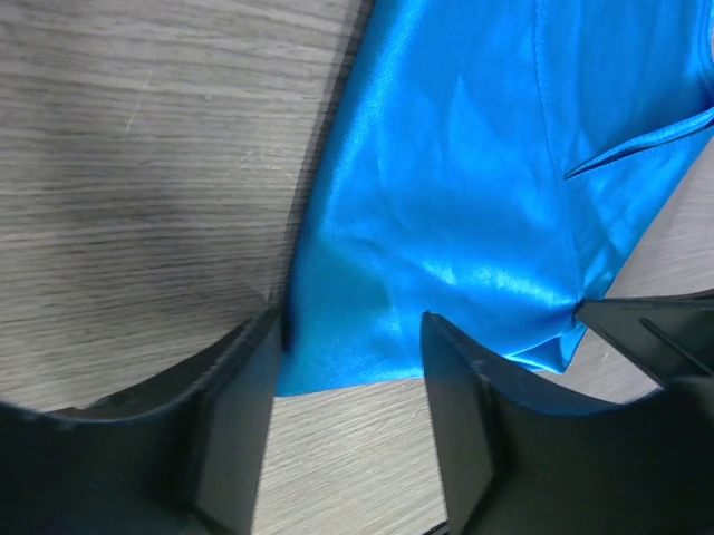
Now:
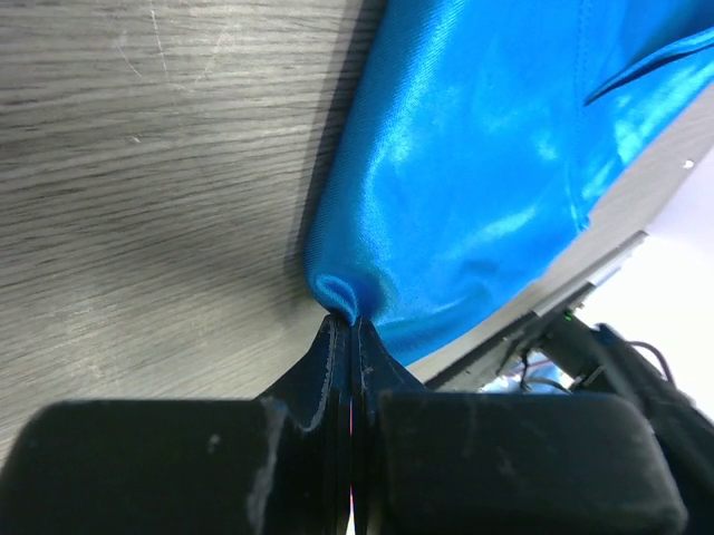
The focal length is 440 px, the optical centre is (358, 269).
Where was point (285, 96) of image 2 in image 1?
[241, 199]
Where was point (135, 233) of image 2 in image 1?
[120, 293]
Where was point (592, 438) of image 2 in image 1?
on the gripper
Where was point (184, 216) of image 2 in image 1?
[160, 285]
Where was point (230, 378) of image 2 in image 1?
hidden
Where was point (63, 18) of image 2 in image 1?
[88, 141]
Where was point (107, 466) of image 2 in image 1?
on the gripper
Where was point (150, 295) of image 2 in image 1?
[127, 352]
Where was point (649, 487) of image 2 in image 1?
on the gripper
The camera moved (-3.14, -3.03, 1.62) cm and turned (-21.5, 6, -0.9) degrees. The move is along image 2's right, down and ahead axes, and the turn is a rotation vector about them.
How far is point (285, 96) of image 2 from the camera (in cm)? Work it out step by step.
Same point in image 1: (241, 199)
Lens distortion: small
Without the rotation = (241, 199) rotated by (21.5, -6, 0.9) degrees = (170, 0)
Parallax in x = 170 - 285 = -115 px
Pixels from centre = 170 - 358 = -188 px
Depth = (focal length * move right - pixels from centre * move ahead) / parallax = (440 * (-3.14) - (-188) * 1.62) / (-115) = (-1381.6 - (-304.56)) / (-115) = -1077.04 / (-115) = 9.4 cm
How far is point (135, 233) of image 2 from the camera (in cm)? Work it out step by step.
Same point in image 1: (120, 293)
Lens distortion: small
Without the rotation = (120, 293) rotated by (21.5, -6, 0.9) degrees = (41, 114)
Parallax in y = 114 - 233 = -119 px
Pixels from centre = 114 - 269 = -155 px
Depth = (focal length * move down - pixels from centre * move ahead) / parallax = (440 * (-3.03) - (-155) * 1.62) / (-119) = (-1333.2 - (-251.1)) / (-119) = -1082.1 / (-119) = 9.1 cm
